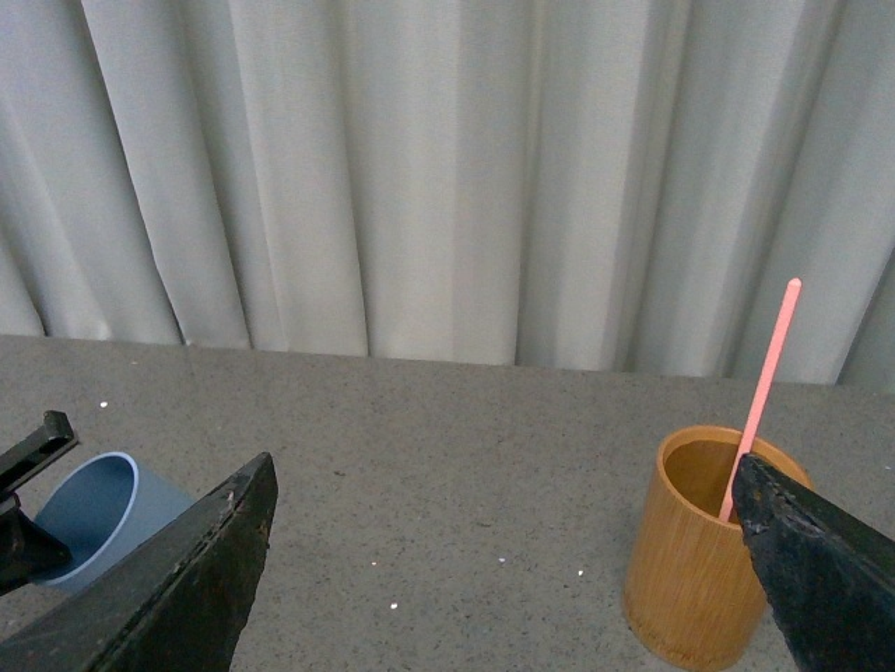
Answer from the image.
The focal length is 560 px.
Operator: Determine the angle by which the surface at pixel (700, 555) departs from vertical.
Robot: about 0 degrees
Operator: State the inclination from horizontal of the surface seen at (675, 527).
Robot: about 90 degrees
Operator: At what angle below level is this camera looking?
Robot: about 31 degrees
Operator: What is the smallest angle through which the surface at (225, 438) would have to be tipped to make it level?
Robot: about 0 degrees
